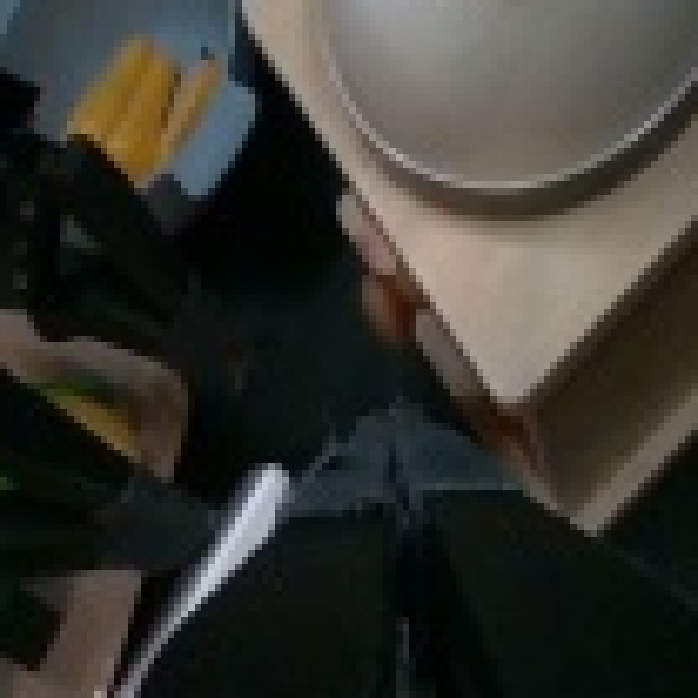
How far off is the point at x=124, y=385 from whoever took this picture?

Its depth is about 17.1 inches.

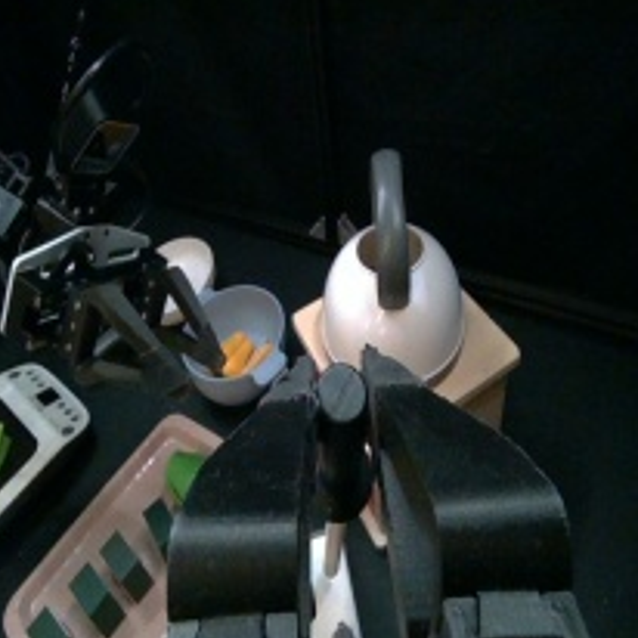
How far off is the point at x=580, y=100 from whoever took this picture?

Its depth is about 18.1 inches.

